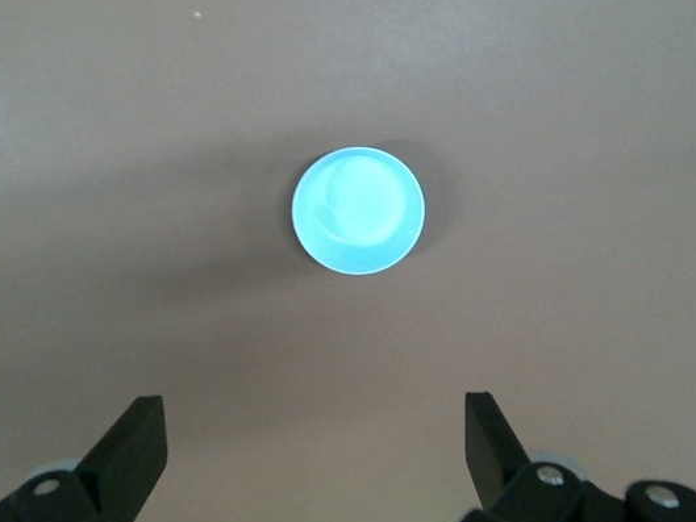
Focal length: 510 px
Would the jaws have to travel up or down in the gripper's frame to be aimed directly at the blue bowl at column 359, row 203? up
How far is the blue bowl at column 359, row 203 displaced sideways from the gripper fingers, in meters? 0.024 meters to the right
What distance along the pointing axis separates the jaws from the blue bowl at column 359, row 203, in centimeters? 34.5 centimeters
